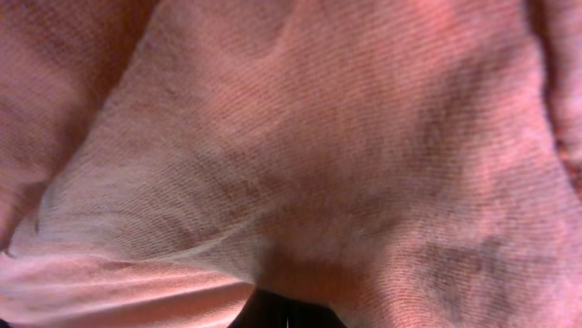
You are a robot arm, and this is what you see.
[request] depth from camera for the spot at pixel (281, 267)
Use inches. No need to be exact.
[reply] 3
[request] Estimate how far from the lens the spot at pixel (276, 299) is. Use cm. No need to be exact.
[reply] 7
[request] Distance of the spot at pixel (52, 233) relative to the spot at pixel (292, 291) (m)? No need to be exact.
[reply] 0.08
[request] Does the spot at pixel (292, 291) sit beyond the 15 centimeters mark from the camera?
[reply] no
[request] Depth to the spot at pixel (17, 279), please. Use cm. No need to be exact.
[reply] 12
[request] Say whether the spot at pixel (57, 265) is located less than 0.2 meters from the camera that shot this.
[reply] yes
